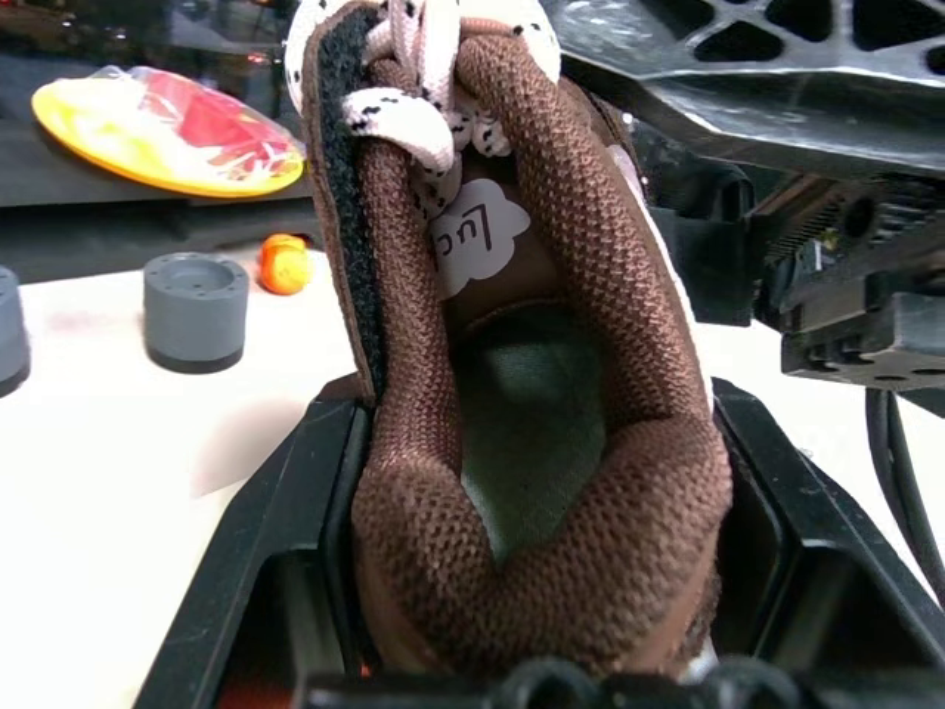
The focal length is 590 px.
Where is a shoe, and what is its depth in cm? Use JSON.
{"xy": [542, 498], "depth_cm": 8.1}
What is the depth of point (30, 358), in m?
0.302
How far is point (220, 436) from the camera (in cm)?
31.0
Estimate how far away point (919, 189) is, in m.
0.078
